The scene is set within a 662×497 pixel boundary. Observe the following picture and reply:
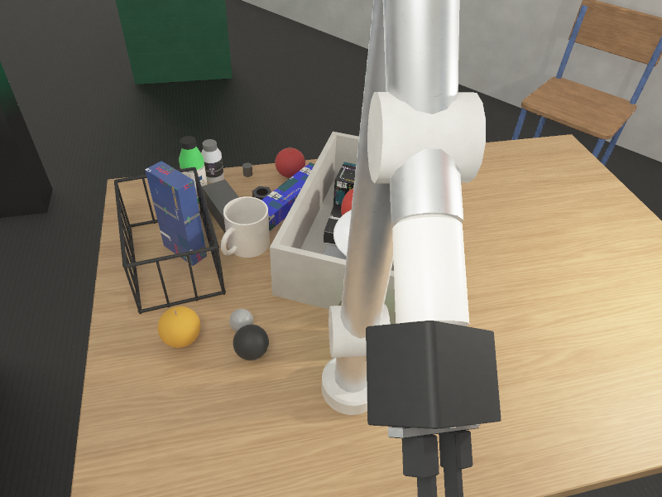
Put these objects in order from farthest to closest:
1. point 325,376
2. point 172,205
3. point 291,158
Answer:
point 291,158 → point 172,205 → point 325,376

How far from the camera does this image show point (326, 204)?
1.122 m

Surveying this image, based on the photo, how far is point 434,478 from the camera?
32.5 centimetres

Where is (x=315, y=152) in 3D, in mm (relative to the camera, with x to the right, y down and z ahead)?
(-86, -539, 2921)

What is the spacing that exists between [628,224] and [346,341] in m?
0.796

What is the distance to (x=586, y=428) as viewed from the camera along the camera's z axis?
77.3cm

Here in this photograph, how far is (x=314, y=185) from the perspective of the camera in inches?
39.93

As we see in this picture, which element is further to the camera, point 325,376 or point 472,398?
point 325,376

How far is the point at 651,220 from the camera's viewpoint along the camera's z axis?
1136mm

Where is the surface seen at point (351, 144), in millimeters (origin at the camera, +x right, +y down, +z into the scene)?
(44, -223, 1112)

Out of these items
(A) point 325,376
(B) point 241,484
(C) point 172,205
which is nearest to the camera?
(B) point 241,484

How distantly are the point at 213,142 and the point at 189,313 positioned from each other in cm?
44.6

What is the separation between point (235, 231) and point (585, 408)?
2.141 feet

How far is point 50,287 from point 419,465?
7.148 feet

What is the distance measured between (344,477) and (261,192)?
0.631 meters

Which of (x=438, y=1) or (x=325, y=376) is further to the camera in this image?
(x=325, y=376)

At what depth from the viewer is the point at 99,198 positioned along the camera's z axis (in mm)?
2549

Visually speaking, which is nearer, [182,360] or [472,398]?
[472,398]

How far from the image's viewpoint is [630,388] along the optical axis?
82.7 cm

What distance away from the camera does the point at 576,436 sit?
0.764 meters

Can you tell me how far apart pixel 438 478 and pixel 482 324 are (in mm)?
293

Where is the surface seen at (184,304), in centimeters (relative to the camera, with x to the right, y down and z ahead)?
(-25.7, 9.8, 90.9)

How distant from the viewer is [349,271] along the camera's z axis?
589 mm
